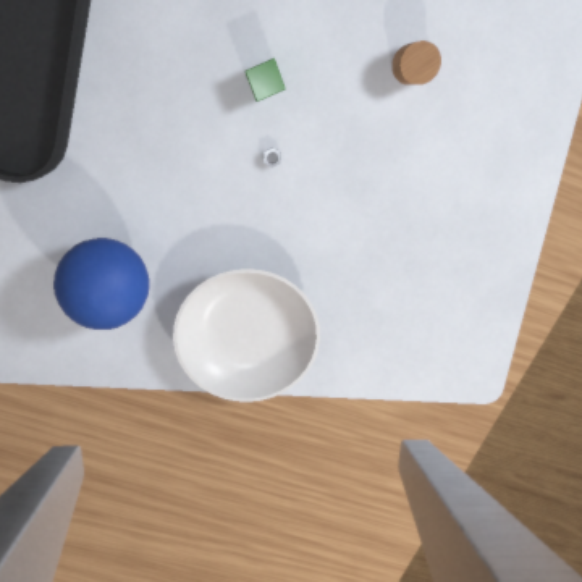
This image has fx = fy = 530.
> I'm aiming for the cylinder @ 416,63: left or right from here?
Right.
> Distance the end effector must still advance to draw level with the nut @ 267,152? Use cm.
Roughly 29.5 centimeters.
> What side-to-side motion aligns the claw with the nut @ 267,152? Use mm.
21 millimeters to the right.
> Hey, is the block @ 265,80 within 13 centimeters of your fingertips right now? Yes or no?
No.
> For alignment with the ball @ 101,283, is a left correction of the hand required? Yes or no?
Yes.
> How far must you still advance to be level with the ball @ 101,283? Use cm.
Roughly 23.6 centimeters.
